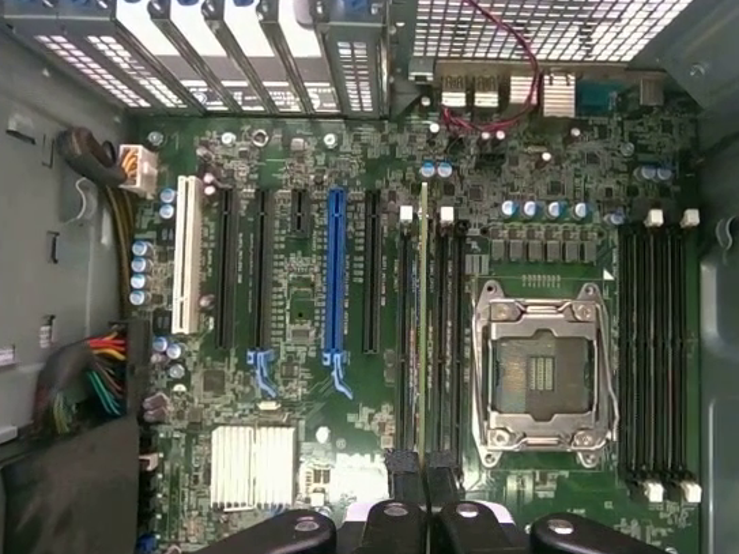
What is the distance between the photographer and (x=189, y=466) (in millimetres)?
303

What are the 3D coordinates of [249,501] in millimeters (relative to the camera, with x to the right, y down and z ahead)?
(-64, 121, 292)

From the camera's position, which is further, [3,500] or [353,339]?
[353,339]

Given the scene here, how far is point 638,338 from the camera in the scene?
292 mm

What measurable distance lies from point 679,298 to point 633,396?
61 millimetres

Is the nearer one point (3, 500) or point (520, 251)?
point (3, 500)

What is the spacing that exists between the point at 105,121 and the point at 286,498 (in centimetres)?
22.3

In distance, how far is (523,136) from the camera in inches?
11.88

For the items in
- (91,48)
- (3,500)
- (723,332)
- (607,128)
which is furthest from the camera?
(607,128)

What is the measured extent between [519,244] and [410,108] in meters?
0.100

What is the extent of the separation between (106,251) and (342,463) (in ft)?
0.567

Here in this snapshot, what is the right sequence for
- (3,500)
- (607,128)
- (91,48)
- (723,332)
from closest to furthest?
1. (3,500)
2. (91,48)
3. (723,332)
4. (607,128)

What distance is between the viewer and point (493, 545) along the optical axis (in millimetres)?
87

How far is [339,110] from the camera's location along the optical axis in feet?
0.967

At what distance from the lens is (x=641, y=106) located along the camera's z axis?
0.286 m

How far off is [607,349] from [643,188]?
9.4cm

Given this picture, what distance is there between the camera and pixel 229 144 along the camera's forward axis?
0.309 metres

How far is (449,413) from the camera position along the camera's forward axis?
0.296m

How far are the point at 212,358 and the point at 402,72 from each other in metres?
0.189

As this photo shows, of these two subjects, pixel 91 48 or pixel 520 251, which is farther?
pixel 520 251

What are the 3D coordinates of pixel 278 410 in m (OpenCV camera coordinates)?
(-0.050, 0.074, 0.301)

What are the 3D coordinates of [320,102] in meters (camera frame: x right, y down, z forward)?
(-0.026, -0.093, 0.285)

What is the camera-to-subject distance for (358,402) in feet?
0.985
